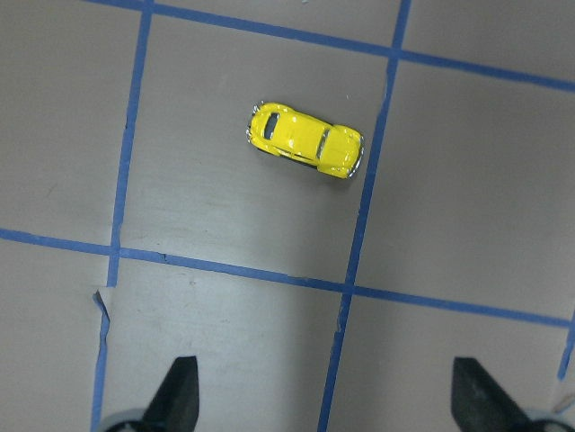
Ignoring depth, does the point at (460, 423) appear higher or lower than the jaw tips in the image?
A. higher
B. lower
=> B
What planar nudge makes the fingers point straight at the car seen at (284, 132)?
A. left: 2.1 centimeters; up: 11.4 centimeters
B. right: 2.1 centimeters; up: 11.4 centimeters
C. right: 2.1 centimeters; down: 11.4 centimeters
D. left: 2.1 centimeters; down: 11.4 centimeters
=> A
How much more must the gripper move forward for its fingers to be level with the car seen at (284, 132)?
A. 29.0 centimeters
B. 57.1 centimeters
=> A
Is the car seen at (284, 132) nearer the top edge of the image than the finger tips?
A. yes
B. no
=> A
